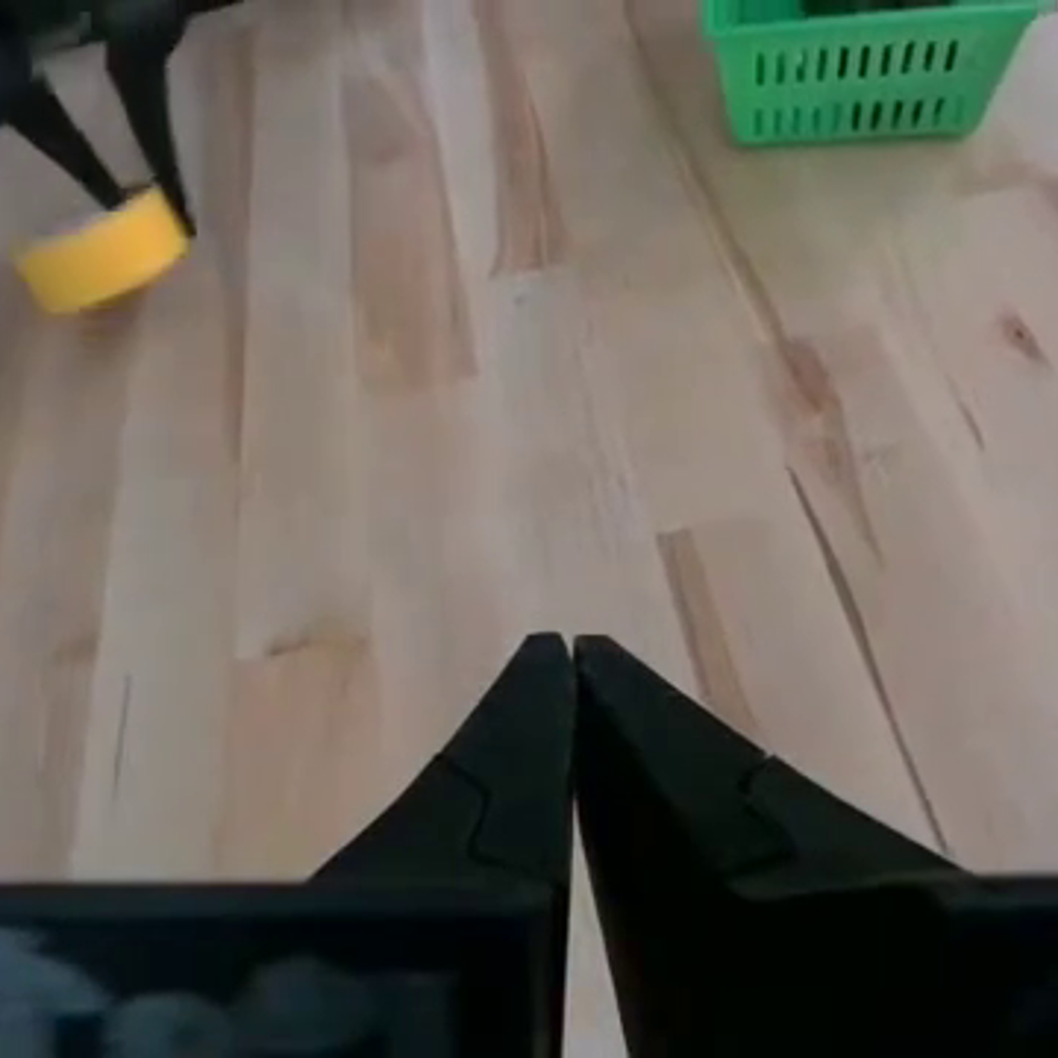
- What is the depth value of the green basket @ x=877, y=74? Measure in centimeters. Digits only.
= 33.6
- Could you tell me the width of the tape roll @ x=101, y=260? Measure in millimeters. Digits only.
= 28
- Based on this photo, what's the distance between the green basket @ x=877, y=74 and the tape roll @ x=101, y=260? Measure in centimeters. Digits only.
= 29.4
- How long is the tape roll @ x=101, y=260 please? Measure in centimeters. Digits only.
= 6.4
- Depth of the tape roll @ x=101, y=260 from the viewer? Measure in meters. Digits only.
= 0.364
